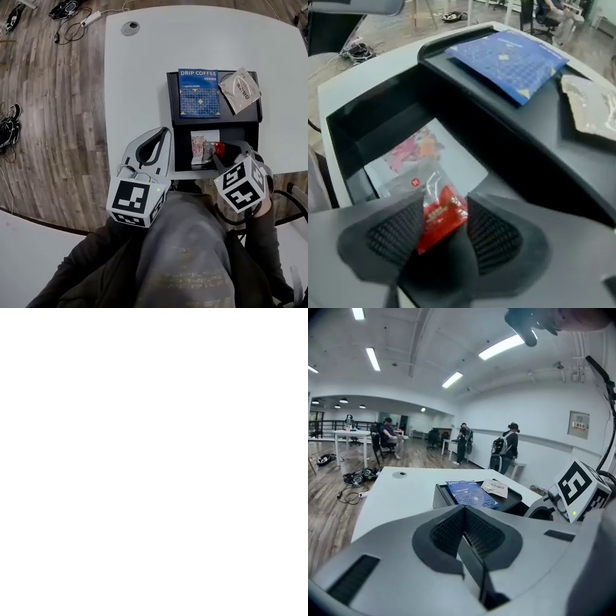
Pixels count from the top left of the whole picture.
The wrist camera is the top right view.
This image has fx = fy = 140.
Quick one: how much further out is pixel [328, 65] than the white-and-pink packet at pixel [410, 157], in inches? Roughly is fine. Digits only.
47

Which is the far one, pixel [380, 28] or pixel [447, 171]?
pixel [380, 28]

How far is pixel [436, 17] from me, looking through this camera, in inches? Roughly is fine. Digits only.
83

